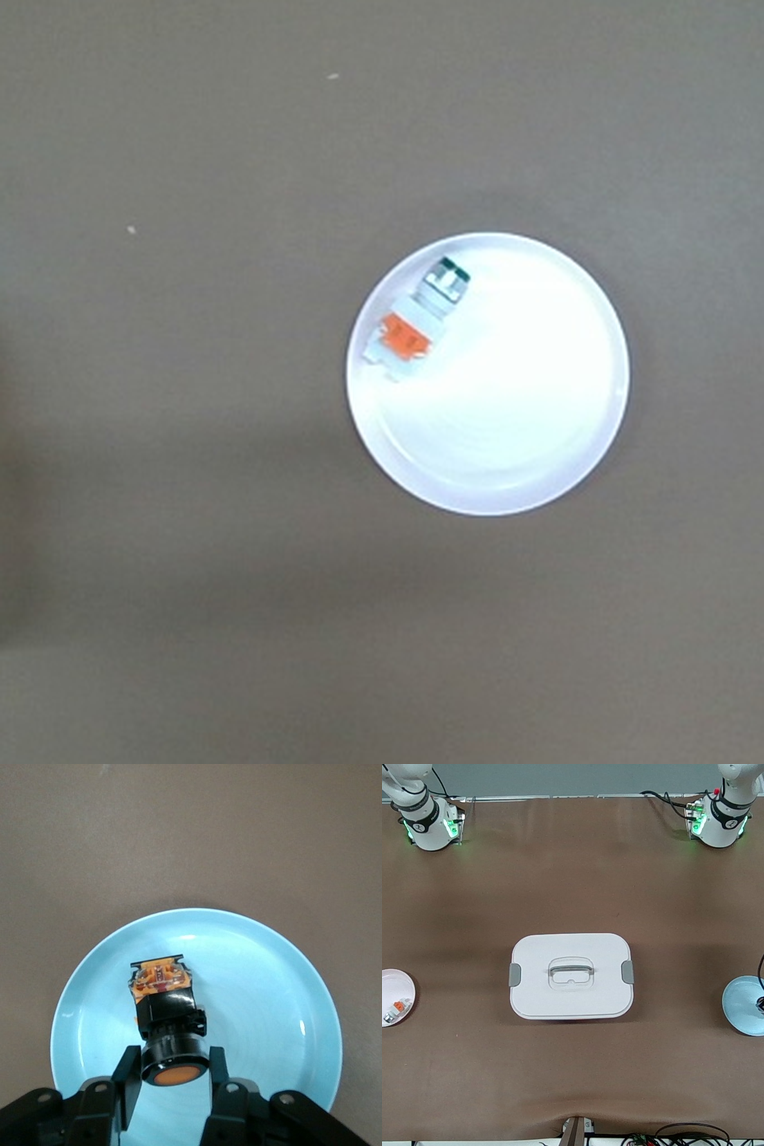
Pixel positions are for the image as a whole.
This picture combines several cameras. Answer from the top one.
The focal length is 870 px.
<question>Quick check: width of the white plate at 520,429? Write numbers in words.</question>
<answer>nineteen centimetres</answer>
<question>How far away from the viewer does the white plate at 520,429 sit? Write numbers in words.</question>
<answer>fifty-eight centimetres</answer>
